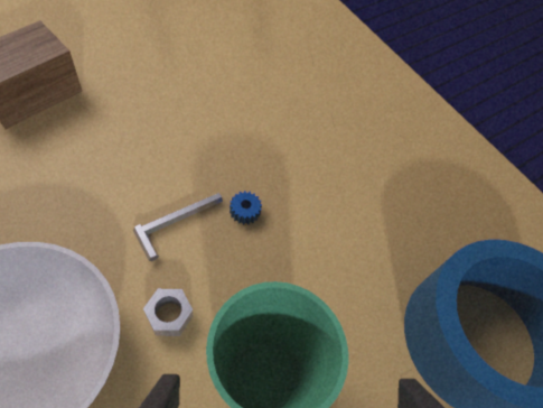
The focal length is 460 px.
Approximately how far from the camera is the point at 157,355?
0.273m

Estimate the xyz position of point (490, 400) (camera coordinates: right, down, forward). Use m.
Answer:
(0.118, 0.106, 0.248)

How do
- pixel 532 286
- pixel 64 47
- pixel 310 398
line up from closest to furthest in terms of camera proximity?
1. pixel 310 398
2. pixel 532 286
3. pixel 64 47

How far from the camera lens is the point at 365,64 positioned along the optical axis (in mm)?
431

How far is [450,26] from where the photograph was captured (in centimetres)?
148.7

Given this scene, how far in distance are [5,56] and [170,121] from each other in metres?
0.124

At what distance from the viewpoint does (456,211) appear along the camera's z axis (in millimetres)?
357

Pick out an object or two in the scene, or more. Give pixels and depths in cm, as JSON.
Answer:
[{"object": "hex key", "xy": [169, 220], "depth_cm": 31.4}, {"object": "gear", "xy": [242, 203], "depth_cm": 32.9}, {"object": "cup", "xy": [277, 354], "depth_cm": 27.9}, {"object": "bowl", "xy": [5, 351], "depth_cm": 25.9}, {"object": "nut", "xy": [161, 300], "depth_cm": 28.1}]

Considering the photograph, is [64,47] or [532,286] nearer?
[532,286]

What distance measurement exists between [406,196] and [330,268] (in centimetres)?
9.1

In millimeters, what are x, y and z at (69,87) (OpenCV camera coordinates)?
(-160, -91, 359)

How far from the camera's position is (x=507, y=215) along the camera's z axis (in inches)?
14.24

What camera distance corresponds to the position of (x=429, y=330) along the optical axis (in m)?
0.268

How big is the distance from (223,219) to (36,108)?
0.171 m

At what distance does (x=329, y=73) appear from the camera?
419mm

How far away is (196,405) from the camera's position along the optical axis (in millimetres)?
261

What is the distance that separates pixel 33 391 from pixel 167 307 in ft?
0.285
